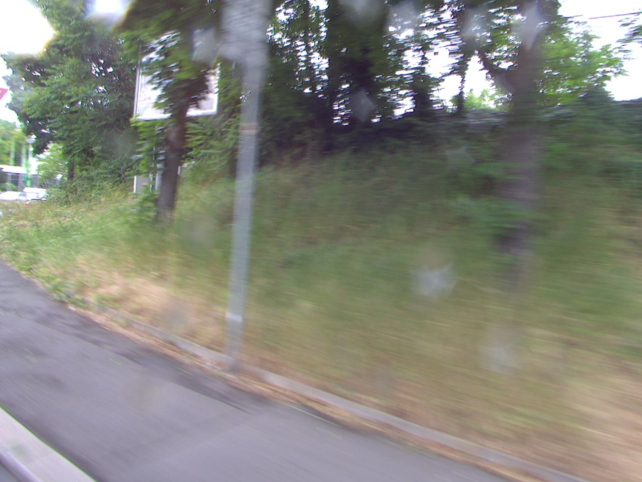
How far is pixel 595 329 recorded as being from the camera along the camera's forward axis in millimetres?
3846

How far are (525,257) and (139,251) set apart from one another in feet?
18.2

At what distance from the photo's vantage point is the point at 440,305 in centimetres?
450

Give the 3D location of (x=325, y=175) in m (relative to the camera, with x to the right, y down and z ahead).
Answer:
(0.12, -1.37, 10.41)

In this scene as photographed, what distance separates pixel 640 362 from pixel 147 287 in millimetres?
5575

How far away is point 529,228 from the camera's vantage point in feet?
14.8

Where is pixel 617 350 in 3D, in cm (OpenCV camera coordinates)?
(245, 87, 385)

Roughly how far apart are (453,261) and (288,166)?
24.5ft

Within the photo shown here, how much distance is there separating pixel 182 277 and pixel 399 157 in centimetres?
502

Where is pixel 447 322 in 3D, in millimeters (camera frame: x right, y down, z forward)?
(1110, 690, 4168)

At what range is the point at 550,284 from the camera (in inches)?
174

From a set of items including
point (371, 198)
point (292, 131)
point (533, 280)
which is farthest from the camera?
point (292, 131)

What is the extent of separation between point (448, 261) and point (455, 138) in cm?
374

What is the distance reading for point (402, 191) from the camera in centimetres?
797

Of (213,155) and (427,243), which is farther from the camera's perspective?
(213,155)

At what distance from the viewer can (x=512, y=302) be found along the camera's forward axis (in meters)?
4.24

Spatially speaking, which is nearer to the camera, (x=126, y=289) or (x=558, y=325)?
(x=558, y=325)

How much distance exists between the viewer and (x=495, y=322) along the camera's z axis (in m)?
4.15

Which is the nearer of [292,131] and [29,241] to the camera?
[29,241]

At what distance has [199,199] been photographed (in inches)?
424

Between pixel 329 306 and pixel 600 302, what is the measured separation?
2502 millimetres

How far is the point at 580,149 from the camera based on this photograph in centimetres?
756

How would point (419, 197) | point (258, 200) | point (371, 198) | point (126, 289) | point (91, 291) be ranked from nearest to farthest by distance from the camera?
point (126, 289)
point (91, 291)
point (419, 197)
point (371, 198)
point (258, 200)
